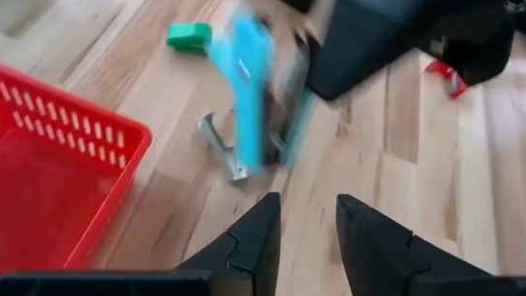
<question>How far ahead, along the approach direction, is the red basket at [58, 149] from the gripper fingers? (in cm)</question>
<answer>11 cm</answer>
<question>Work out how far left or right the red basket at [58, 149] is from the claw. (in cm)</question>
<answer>left by 17 cm</answer>
